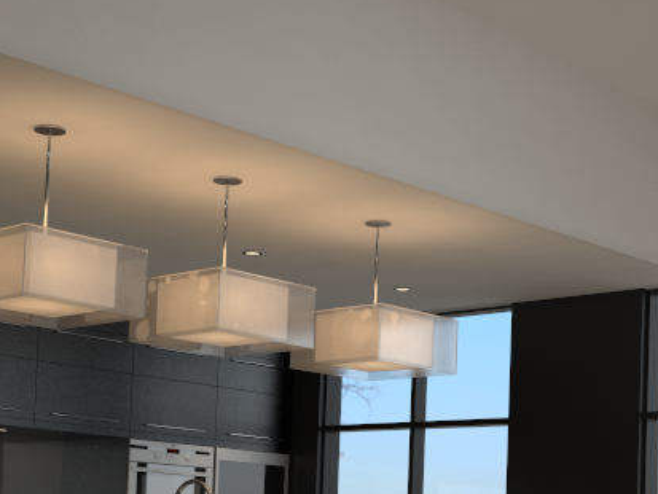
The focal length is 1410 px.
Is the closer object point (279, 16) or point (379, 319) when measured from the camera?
point (279, 16)

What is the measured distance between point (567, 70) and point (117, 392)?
3.40 m

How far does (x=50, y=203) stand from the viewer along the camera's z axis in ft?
21.2

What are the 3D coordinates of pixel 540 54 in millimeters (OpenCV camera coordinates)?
(972, -867, 6755)

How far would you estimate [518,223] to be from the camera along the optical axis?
21.6ft

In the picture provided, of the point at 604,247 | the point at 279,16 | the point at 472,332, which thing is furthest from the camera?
the point at 472,332

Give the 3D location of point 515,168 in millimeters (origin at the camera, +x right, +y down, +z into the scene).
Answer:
(837, -344, 6515)

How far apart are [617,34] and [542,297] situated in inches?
80.2

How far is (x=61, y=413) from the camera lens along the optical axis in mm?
8245

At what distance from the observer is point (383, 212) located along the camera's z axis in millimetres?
6443

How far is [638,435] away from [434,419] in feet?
5.05

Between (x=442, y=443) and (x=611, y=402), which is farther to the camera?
(x=442, y=443)

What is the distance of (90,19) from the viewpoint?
15.8 ft

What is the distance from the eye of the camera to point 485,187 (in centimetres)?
633

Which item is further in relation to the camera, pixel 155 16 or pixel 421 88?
pixel 421 88

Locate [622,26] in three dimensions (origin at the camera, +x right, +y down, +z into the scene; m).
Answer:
(1.33, -0.98, 6.70)

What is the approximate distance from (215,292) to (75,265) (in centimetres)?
69

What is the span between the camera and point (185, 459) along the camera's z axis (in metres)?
8.91

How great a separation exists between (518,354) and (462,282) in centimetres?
74

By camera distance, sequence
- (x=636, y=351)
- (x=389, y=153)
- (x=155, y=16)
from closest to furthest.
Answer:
(x=155, y=16) → (x=389, y=153) → (x=636, y=351)

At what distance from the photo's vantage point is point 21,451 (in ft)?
28.9

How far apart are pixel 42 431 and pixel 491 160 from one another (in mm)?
3416

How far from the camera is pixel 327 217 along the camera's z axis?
6565 mm
